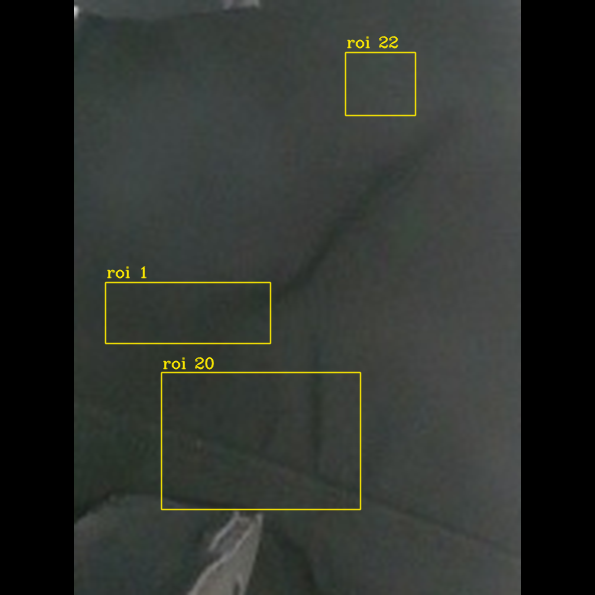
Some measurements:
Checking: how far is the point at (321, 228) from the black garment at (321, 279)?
0.013 meters
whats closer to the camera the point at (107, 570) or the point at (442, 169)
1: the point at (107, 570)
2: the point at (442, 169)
1
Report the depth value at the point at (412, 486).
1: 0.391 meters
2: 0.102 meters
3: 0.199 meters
3
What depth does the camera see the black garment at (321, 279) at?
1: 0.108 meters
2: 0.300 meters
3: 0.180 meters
3
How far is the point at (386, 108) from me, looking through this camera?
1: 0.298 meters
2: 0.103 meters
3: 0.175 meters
3
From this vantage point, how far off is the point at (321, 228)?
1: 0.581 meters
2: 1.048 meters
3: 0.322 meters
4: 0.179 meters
4
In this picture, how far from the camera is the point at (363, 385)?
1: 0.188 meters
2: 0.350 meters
1
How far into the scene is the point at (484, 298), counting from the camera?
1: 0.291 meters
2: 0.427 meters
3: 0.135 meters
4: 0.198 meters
4
